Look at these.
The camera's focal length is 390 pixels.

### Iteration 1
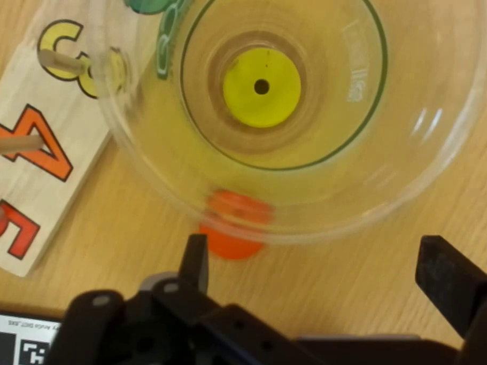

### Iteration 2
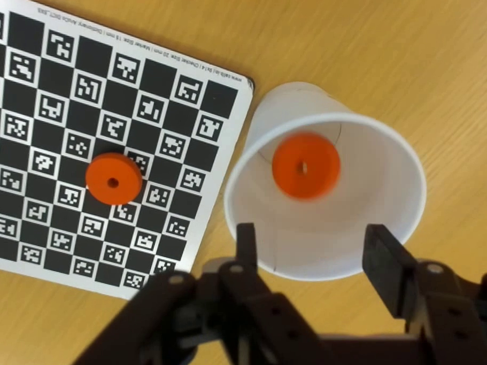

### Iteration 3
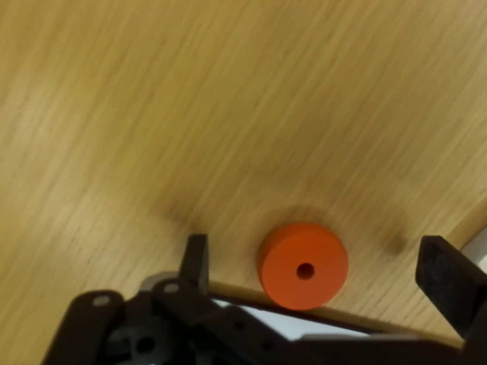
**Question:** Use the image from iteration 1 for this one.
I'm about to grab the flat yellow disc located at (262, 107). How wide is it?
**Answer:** 3.7 cm

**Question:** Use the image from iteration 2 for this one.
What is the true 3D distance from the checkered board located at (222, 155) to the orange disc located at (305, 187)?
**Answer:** 7.1 cm

